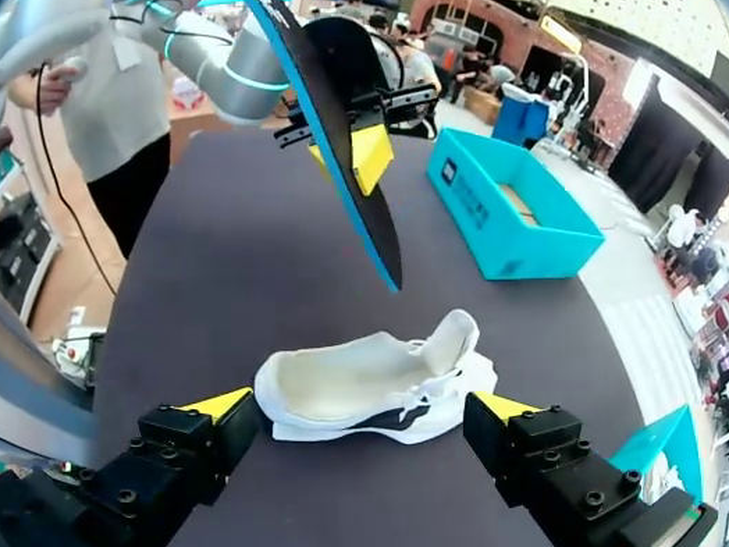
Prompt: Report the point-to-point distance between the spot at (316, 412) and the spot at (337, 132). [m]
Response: about 0.258 m

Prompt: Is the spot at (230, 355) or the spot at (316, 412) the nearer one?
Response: the spot at (316, 412)

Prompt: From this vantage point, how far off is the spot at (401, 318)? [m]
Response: about 0.426 m

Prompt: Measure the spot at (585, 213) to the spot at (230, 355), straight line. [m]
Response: about 0.755 m

